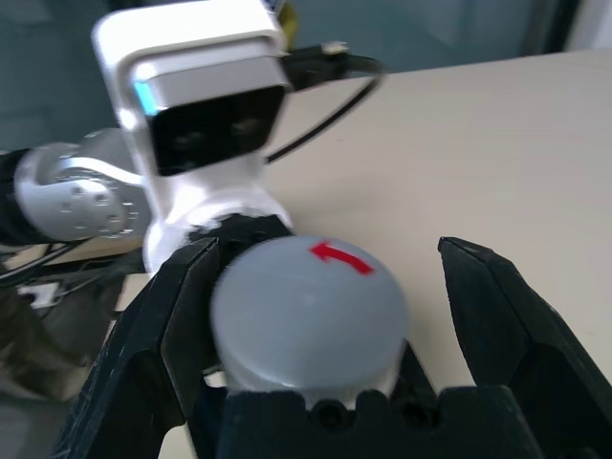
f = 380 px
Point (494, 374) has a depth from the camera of nine centimetres.
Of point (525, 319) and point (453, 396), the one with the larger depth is point (525, 319).
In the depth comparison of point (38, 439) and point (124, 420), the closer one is point (124, 420).
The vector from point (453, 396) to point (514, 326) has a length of three centimetres.
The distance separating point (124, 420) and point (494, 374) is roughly eight centimetres.
